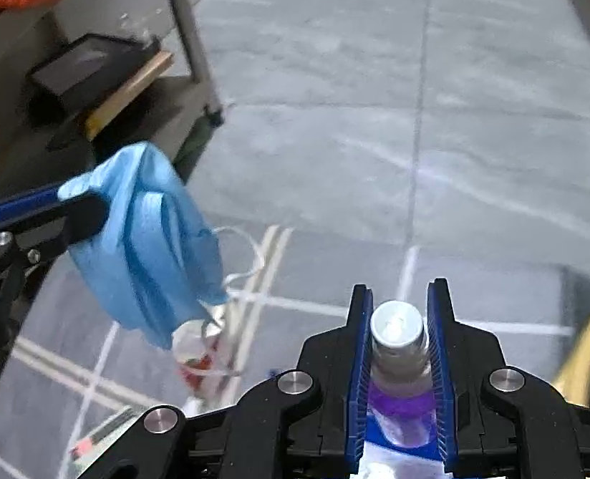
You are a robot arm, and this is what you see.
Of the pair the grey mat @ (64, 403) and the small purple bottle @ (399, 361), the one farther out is the grey mat.
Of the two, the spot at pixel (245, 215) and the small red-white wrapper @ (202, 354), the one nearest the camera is the small red-white wrapper @ (202, 354).
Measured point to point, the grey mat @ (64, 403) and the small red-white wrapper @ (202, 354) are 17 cm apart.
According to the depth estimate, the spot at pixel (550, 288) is 32 cm from the camera.
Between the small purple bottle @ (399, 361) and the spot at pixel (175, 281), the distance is 11 cm.
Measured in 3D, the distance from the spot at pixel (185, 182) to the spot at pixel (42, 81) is 37 cm.
